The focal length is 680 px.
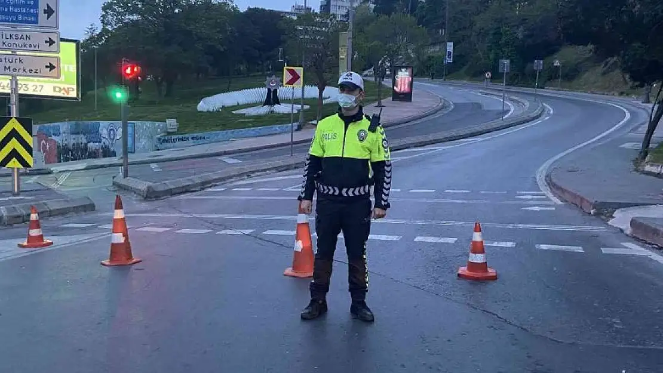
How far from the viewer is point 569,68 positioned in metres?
71.2

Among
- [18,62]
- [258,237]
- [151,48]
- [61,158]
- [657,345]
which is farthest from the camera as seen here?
[151,48]

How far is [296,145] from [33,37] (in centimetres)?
1878

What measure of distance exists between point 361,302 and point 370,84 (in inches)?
2536

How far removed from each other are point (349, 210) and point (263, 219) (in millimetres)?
6826

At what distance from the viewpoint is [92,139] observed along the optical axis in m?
46.8

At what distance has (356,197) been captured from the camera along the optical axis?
5.66 metres

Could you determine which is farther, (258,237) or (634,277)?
(258,237)

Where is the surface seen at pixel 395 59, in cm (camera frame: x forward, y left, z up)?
(5169, -488, 967)

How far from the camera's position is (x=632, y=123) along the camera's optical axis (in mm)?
36656

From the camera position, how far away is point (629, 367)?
4777mm

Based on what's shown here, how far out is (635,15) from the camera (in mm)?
14219

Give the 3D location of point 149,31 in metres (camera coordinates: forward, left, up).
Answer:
(71.44, 19.17, 16.31)

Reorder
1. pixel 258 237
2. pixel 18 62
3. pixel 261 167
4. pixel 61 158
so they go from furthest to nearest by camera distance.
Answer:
pixel 61 158, pixel 261 167, pixel 18 62, pixel 258 237

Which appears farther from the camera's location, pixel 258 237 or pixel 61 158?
pixel 61 158

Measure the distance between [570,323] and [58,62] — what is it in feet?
40.2

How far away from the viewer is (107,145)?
152ft

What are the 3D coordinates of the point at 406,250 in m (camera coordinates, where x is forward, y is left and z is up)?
(9.08, -1.00, -0.85)

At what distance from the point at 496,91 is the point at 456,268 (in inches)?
2419

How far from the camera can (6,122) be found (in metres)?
13.8

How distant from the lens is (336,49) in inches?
1619

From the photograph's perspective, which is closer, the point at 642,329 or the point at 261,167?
the point at 642,329

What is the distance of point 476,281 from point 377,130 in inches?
97.7
